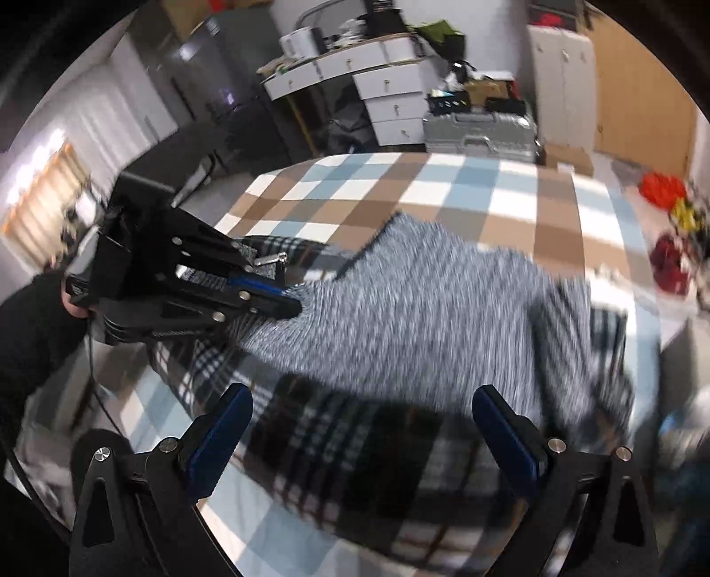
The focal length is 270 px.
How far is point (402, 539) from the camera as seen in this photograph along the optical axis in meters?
0.098

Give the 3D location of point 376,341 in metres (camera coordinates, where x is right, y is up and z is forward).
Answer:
(0.009, -0.021, 0.166)

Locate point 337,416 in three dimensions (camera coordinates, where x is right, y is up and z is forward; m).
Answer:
(-0.014, -0.062, 0.145)

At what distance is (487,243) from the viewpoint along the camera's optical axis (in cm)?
27.1

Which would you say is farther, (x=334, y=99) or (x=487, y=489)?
(x=334, y=99)

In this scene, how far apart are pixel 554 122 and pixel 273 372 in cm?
135.7

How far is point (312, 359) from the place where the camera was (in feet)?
0.568

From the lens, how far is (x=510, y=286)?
16.1 centimetres

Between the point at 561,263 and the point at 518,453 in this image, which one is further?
the point at 561,263

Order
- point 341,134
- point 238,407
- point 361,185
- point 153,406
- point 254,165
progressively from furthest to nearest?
point 254,165, point 341,134, point 361,185, point 153,406, point 238,407

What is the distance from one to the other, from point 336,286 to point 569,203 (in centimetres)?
33.1

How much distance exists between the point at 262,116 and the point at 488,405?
1.929 meters

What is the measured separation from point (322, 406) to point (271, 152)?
1961mm

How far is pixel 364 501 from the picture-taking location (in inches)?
4.47

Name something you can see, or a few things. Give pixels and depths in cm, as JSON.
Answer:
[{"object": "silver suitcase", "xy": [479, 133], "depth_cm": 83.6}, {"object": "sweater", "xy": [435, 302], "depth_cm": 16.6}, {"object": "plaid garment", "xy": [355, 448], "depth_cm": 13.1}]

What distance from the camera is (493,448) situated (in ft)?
0.278

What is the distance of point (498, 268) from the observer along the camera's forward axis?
16.8 cm

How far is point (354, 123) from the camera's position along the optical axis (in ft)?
4.385
